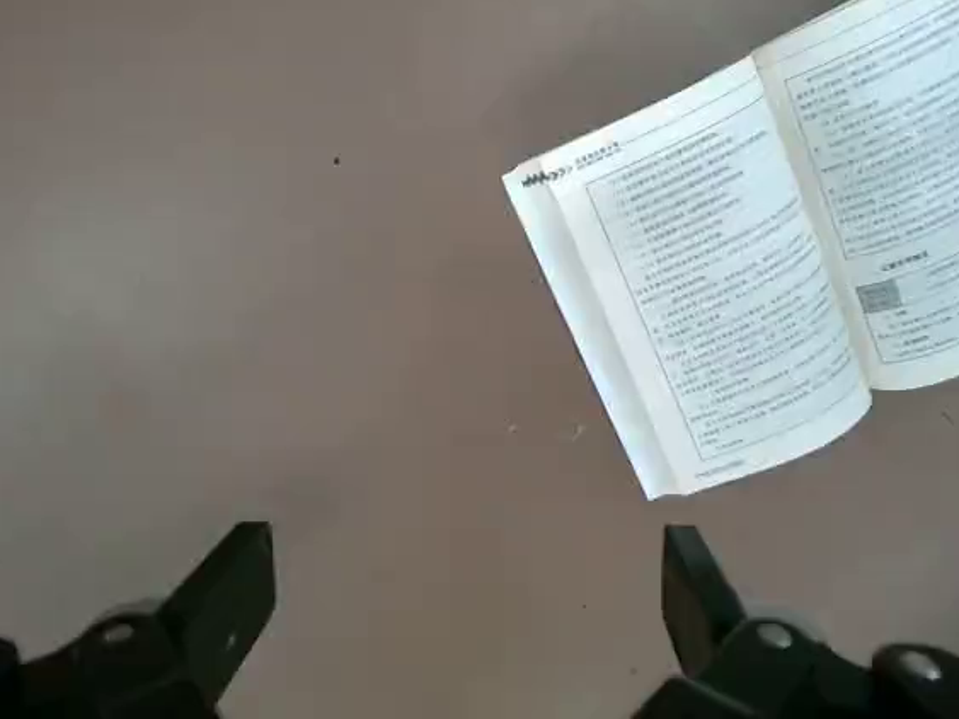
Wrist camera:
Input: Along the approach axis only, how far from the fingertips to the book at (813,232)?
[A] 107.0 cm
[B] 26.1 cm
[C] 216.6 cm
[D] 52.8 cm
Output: B
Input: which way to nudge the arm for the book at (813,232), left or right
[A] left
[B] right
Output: B
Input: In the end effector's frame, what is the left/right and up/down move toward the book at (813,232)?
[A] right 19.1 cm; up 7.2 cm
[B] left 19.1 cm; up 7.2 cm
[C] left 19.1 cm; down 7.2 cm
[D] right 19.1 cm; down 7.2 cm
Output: A
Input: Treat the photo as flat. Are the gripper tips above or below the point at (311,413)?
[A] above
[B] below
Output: B
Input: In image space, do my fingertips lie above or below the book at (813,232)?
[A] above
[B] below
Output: B
